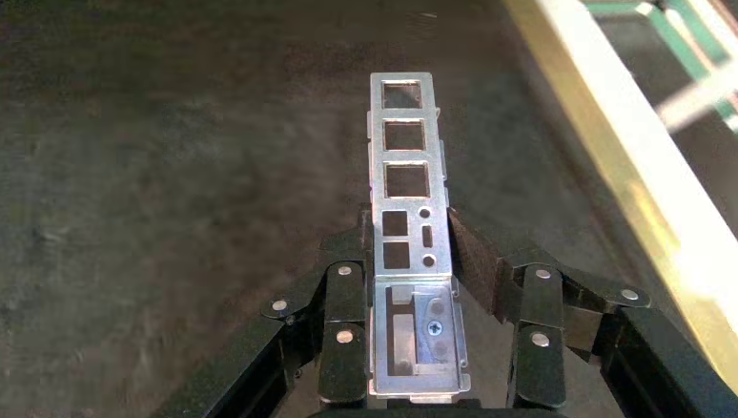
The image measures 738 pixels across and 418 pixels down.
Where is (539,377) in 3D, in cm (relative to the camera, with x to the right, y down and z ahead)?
(3.4, 3.4, 8.1)

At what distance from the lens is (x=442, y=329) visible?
132mm

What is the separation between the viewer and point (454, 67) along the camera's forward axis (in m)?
0.28

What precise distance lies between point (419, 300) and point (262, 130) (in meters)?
0.12

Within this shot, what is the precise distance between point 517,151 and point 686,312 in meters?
0.15

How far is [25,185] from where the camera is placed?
0.16m

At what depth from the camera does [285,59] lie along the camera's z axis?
0.23m

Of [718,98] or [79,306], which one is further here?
[718,98]

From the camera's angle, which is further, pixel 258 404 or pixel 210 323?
pixel 210 323

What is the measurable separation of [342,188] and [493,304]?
0.11m

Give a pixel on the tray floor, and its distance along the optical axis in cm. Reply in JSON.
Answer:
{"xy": [170, 172], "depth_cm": 18.5}

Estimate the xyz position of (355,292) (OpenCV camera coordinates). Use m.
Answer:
(-0.004, 0.022, 0.109)

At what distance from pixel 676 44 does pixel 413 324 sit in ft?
5.46

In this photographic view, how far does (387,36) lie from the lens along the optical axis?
271 mm

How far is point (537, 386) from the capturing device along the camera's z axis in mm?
80

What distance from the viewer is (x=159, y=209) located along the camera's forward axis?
0.579 ft

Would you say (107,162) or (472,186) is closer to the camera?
(107,162)

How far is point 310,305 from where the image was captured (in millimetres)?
109
